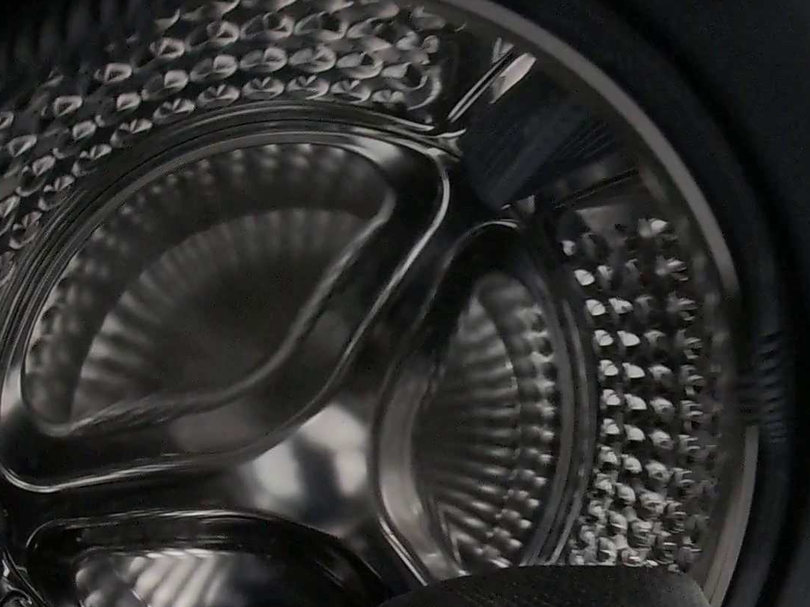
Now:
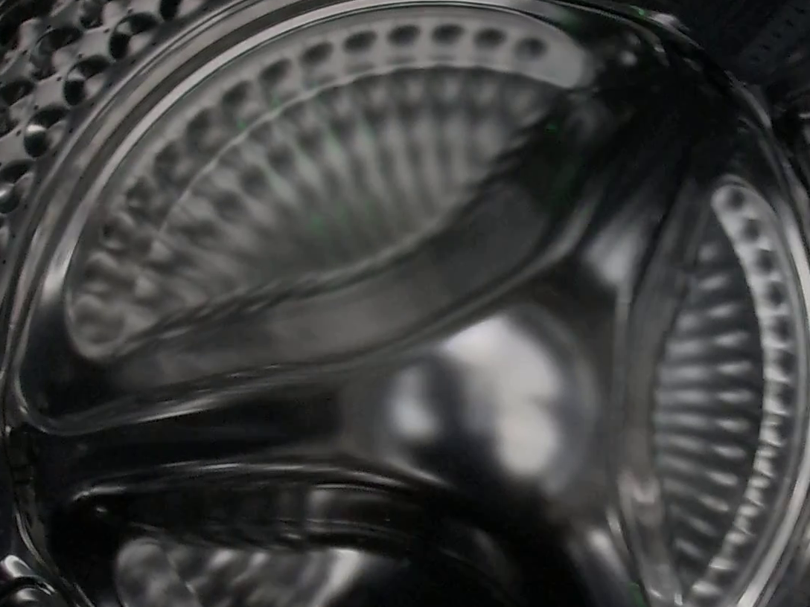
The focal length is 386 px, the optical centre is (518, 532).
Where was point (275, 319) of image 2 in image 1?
[179, 426]
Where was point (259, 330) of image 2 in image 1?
[168, 431]
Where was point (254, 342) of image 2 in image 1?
[164, 435]
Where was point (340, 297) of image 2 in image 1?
[213, 409]
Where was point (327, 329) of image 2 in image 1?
[208, 430]
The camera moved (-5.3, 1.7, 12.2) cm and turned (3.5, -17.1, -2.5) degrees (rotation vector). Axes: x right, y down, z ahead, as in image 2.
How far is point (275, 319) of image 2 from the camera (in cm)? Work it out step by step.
Match in image 1: (179, 426)
Lens distortion: too large to triangulate
Depth ≈ 11.9 cm
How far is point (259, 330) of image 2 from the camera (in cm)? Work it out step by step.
Match in image 1: (168, 431)
Lens distortion: too large to triangulate
Depth ≈ 12.0 cm
